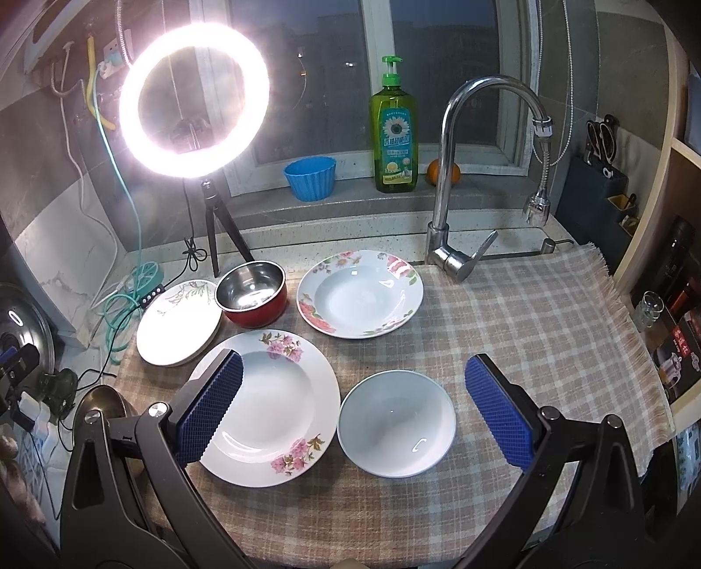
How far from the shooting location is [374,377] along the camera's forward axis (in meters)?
0.258

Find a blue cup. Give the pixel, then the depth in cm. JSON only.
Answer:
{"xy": [310, 177], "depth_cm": 50.0}

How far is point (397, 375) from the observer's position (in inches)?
10.20

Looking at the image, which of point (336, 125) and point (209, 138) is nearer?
point (209, 138)

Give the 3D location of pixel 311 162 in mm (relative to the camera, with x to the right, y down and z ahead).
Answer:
(-92, -263, 571)

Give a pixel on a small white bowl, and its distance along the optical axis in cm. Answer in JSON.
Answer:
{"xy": [397, 423], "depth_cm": 24.8}

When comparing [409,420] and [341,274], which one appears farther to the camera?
[341,274]

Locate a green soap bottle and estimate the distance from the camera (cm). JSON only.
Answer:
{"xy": [393, 131], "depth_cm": 44.9}

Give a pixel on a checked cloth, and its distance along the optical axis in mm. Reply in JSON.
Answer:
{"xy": [526, 315], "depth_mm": 349}

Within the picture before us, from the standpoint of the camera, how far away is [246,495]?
0.210 meters

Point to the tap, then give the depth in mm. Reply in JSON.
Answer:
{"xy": [441, 184], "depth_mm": 359}

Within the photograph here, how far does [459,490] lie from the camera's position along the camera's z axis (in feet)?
0.658

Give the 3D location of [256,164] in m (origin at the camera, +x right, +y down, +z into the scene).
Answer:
(-0.234, -0.278, 0.593)

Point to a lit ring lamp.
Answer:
(195, 101)

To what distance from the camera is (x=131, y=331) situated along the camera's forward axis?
1.422ft

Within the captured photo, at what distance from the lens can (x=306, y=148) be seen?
58.1 centimetres

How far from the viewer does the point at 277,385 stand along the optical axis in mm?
311

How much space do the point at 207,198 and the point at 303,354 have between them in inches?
12.67

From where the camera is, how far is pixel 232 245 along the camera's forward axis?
58.2cm

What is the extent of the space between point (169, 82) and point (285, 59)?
251 millimetres

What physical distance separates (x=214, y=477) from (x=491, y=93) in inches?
36.49

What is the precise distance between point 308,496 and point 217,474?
100 mm

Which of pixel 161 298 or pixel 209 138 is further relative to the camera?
pixel 161 298
